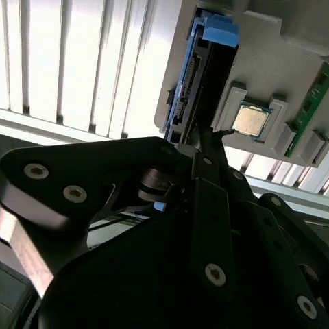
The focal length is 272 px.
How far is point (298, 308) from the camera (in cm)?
6.4
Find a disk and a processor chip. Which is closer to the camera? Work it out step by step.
Disk: pixel (203, 76), depth ≈ 14.2 cm
Processor chip: pixel (247, 120), depth ≈ 29.8 cm
Compare the depths: 14.2 < 29.8
Answer: disk
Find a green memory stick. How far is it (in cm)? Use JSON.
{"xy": [323, 76], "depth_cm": 27.0}
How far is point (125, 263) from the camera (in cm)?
6.7
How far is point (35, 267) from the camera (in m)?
0.070
